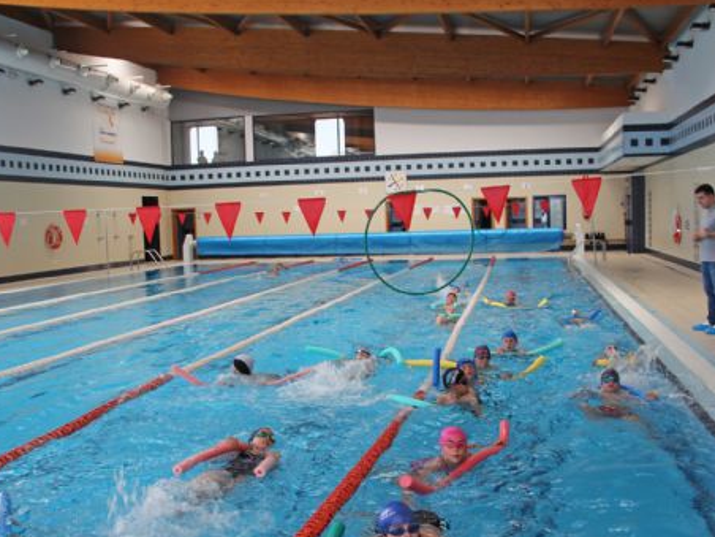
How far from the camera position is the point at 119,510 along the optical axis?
13.0ft

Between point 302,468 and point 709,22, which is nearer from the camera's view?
point 302,468

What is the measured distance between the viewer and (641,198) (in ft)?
64.3

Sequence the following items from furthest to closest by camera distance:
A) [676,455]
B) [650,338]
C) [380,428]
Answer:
[650,338] → [380,428] → [676,455]

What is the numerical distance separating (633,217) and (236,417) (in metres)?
16.1

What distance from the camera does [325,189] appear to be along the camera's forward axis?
23570 mm

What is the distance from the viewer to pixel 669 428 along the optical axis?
4.89 m

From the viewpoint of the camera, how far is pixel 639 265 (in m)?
15.6

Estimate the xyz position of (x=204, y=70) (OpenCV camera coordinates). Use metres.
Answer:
(-4.13, -5.34, 21.58)

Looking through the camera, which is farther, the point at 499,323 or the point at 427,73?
the point at 427,73

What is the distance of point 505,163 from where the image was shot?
2230 cm

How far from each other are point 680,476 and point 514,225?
18.8 metres

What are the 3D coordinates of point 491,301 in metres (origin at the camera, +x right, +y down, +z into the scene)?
(1.84, 0.46, 10.84)

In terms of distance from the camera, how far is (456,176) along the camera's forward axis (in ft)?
74.0

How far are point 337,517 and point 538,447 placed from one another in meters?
1.57

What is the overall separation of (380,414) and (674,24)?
11714mm

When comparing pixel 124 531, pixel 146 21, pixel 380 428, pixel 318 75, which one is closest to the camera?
pixel 124 531

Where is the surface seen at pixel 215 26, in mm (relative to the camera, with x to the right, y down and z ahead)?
(-3082, -5264, 17398)

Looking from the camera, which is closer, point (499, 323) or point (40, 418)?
point (40, 418)

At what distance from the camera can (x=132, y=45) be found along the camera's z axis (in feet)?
59.9

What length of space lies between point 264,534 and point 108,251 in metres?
17.0

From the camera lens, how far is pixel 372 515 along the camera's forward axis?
3.79 metres

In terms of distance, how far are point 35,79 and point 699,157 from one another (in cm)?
1371
